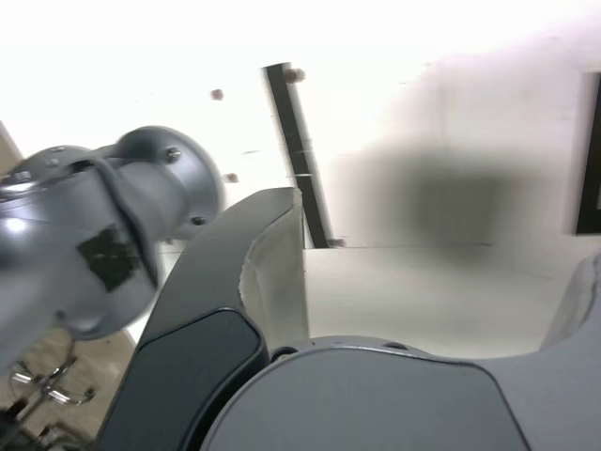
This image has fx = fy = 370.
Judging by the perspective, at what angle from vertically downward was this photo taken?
about 36°
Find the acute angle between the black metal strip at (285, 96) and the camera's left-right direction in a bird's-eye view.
about 75°
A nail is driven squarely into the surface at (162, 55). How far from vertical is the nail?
about 0°
